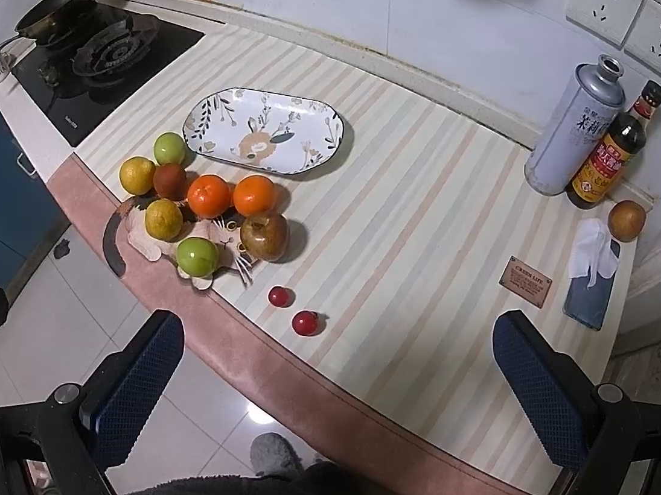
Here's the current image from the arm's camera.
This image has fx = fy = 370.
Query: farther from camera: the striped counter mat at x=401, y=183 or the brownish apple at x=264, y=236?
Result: That would be the striped counter mat.
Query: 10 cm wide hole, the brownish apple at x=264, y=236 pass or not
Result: yes
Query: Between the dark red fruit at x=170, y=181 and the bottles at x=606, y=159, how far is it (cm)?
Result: I'd say 62.9 cm.
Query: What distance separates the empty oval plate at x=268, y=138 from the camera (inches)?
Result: The camera is 23.3 in from the empty oval plate at x=268, y=138.
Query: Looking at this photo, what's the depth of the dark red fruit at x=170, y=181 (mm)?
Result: It's about 513 mm away.
